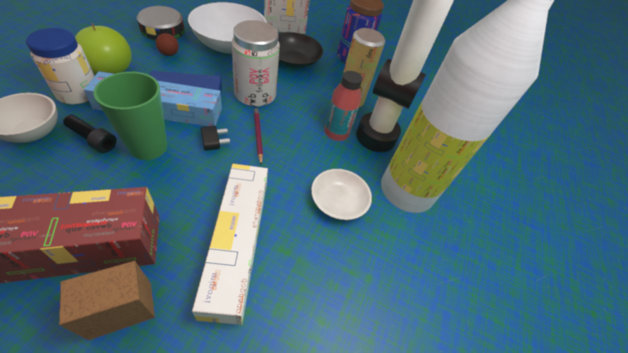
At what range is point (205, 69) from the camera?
613mm

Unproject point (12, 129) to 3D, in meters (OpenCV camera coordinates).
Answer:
(-0.430, -0.068, 0.457)

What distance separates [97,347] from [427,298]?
36.9 centimetres

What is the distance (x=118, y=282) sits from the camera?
29.8 cm

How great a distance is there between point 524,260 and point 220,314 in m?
0.419

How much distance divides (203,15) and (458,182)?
598 mm

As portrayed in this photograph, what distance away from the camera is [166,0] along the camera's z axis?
0.749m

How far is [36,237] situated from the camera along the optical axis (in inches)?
12.18

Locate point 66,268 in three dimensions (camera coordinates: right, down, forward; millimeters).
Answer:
(-264, 99, 342)

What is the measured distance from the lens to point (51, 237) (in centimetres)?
31.1

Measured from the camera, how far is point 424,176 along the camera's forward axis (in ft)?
1.369

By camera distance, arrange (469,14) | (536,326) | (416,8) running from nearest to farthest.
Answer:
(416,8)
(536,326)
(469,14)

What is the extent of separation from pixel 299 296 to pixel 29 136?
0.416m

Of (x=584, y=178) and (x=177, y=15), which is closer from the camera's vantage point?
(x=584, y=178)

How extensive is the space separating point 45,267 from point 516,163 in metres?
0.704

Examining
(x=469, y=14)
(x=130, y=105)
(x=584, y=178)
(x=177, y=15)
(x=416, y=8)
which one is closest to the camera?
(x=416, y=8)

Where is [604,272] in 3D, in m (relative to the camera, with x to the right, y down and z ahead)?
(0.424, 0.140, 0.466)

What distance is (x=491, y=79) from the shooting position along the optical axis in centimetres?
30.0

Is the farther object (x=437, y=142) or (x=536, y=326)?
(x=536, y=326)

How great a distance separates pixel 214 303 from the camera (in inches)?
12.78

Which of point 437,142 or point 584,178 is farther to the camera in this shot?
point 584,178

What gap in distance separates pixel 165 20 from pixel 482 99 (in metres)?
0.604

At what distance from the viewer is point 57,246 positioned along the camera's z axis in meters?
0.307
